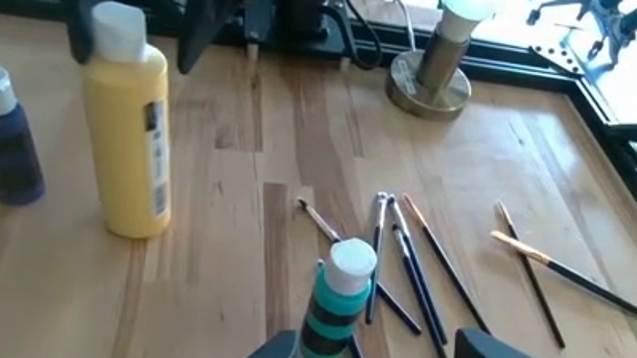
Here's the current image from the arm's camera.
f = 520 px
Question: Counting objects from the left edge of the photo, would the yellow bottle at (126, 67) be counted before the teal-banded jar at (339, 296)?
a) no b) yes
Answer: b

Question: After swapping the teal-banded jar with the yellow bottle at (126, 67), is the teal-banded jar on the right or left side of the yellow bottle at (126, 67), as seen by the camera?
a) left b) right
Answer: a

